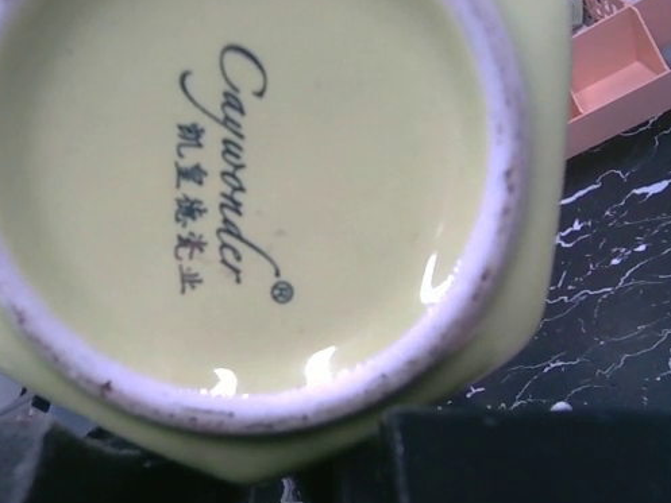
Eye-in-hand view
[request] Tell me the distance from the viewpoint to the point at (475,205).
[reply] 6.3cm
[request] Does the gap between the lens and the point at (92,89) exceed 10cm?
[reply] nope
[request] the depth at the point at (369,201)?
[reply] 6.4cm
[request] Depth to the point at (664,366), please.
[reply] 38.4cm
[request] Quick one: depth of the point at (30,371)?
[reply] 6.0cm
